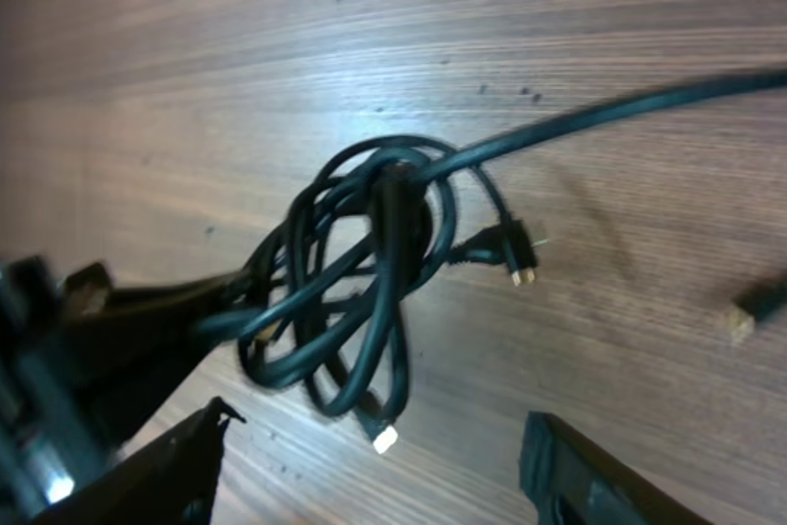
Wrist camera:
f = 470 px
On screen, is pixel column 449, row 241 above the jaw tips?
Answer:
yes
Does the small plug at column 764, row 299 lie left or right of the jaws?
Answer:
right
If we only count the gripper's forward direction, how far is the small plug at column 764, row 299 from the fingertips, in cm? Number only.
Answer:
13.0
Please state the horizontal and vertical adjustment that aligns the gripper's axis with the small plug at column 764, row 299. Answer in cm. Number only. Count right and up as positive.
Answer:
18.8, -4.1
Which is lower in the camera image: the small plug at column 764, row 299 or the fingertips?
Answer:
the fingertips
